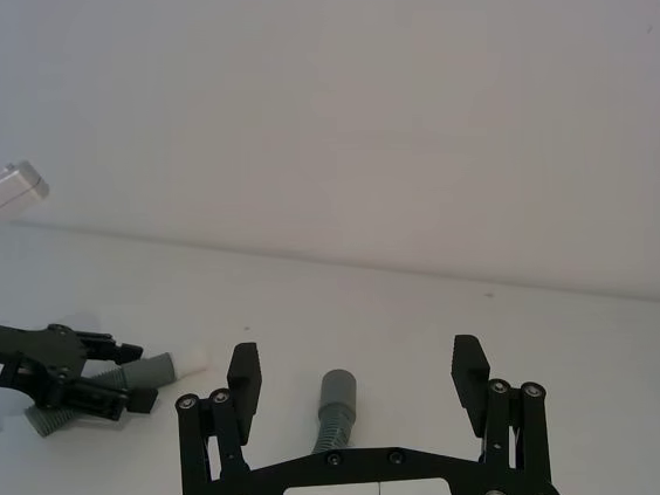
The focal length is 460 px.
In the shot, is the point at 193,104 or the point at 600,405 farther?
the point at 193,104

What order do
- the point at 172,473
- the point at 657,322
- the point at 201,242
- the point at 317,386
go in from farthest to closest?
the point at 201,242 > the point at 657,322 > the point at 317,386 > the point at 172,473

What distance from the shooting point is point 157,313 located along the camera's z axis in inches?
19.16

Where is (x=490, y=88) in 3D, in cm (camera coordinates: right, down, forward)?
(16.5, -16.3, 47.1)

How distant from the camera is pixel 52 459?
31.9 cm

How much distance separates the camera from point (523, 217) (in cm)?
53.1

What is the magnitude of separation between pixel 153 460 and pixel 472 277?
41.6 cm

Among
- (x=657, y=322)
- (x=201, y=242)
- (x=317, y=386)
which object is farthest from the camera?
(x=201, y=242)

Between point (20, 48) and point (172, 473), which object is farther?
point (20, 48)

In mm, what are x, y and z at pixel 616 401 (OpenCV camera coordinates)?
(239, 129, 373)

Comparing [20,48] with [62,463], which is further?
[20,48]

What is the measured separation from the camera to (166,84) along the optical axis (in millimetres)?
541

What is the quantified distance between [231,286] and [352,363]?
19.3cm

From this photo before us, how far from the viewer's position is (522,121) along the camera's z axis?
0.480m

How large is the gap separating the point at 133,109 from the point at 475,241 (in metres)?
0.447

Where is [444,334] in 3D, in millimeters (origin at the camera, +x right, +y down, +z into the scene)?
(114, 87, 457)

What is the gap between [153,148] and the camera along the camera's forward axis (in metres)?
0.587

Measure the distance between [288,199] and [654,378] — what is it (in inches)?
16.86

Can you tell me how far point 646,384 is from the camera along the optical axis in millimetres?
393

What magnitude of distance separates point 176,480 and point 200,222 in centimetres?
38.3

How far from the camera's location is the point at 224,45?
0.506 meters

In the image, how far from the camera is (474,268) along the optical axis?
57.6 cm

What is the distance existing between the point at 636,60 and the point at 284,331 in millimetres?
429
